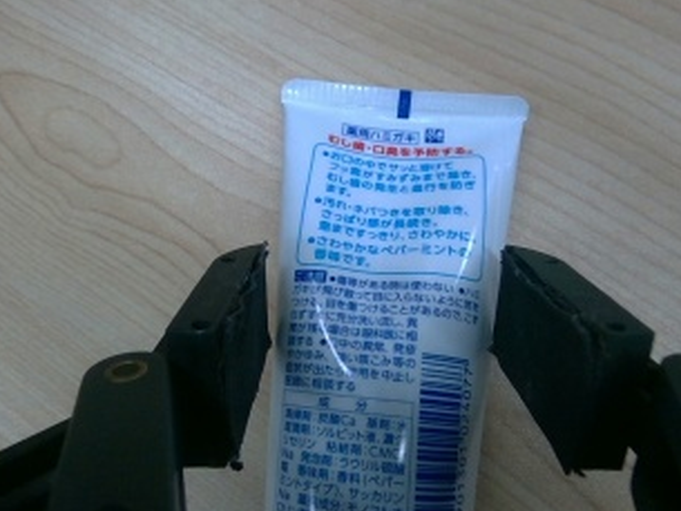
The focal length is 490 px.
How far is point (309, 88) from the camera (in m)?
0.125
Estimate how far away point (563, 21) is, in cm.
13.0
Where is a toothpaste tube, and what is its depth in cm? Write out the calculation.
Position in the image: (394, 306)
Edge pixels: (278, 298), (497, 306)
Size in the image = √((497 - 278)² + (306 - 298)²) = 219 px
True size ≈ 4.6 cm
Distance from the camera = focal length · true size / size in the image = 490 · 4.6 / 219 = 10.3 cm
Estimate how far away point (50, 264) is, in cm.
13.0
